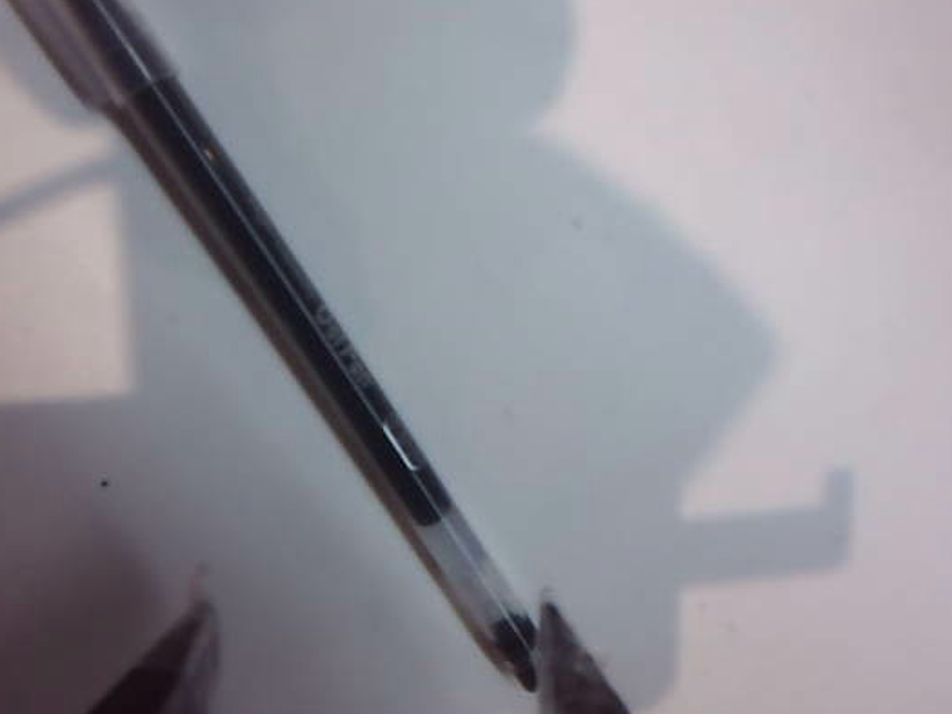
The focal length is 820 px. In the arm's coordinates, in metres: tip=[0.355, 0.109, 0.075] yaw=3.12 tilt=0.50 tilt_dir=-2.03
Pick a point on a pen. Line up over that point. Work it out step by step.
Pen: pixel (289, 291)
Spot straight below the gripper: (344, 492)
Offset right in the picture ≈ -0.009 m
Offset up in the picture ≈ 0.035 m
Picture right, in the arm's axes = (cos(yaw), sin(yaw)) = (cos(3.12), sin(3.12)) = (-1.000, 0.022)
Picture up, in the arm's axes = (-sin(yaw), cos(yaw)) = (-0.022, -1.000)
Move = offset right · picture right + offset up · picture up = -0.009 · (-1.000, 0.022) + 0.035 · (-0.022, -1.000) = (0.008, -0.035) m
New position = tip + move = (0.355, 0.109) + (0.008, -0.035) = (0.363, 0.074) m
Length of the move = √(0.008² + (-0.035)²) = 0.036 m
Already lined up (within 0.02 m)? 0.036 ≥ 0.02, so no
